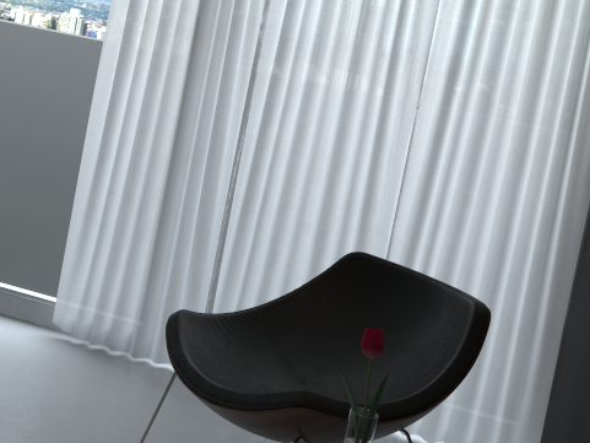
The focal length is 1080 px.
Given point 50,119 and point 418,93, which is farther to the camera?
point 50,119

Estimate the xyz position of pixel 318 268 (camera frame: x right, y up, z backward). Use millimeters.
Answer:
(81, -166, -4012)

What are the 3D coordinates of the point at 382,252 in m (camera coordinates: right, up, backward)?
(0.31, -0.11, -3.98)

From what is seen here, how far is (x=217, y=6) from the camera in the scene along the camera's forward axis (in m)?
4.03

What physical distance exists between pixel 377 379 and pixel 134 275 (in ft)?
4.14

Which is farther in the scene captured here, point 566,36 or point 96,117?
point 96,117

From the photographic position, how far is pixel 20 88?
4.32 meters

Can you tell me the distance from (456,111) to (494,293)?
0.65 metres

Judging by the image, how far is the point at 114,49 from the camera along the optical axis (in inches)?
162

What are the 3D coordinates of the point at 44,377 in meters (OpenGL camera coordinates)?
(-0.87, -0.54, -3.79)

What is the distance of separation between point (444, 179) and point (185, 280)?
3.42 feet

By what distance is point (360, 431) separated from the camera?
2099 millimetres

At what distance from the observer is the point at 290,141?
404 cm

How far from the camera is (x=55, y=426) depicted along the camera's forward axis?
11.1 feet

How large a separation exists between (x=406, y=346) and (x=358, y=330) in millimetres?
180

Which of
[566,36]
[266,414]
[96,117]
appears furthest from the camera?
[96,117]

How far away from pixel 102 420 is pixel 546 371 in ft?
5.01

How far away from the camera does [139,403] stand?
12.3 feet

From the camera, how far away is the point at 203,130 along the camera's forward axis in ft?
13.3

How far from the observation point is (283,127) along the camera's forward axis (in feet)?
13.1

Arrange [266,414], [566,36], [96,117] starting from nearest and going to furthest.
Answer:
[266,414] → [566,36] → [96,117]

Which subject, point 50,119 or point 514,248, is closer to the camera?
point 514,248

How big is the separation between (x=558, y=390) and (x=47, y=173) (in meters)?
2.09
